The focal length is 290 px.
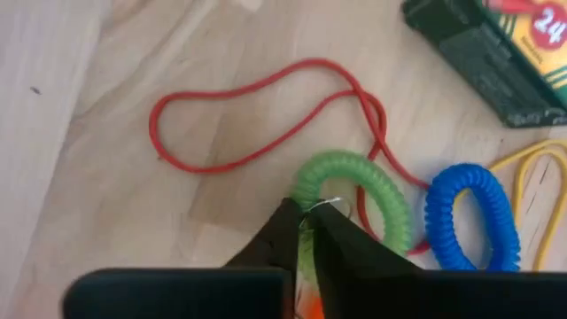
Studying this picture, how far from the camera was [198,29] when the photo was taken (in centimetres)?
10.0

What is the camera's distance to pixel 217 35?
102mm

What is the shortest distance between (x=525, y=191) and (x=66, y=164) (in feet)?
0.63

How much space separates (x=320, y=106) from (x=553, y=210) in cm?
12.8

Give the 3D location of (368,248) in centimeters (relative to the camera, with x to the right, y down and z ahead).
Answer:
(2.0, 2.1, 6.7)

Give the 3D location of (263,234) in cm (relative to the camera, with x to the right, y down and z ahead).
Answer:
(-0.5, 1.9, 7.4)

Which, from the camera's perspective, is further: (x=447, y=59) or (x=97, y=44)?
(x=447, y=59)

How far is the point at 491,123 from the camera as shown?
0.13m

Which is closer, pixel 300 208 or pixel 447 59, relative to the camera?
pixel 300 208

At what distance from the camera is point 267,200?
0.11 meters

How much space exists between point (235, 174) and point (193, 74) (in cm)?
3.8

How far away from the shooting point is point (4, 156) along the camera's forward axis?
0.302ft

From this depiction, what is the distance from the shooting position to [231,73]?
0.10 meters

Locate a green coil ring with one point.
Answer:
(354, 198)

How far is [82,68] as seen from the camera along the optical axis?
3.71 inches

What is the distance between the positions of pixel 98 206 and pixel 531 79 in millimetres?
158

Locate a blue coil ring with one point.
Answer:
[469,218]

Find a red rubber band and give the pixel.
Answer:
(257,106)

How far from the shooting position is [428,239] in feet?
0.38
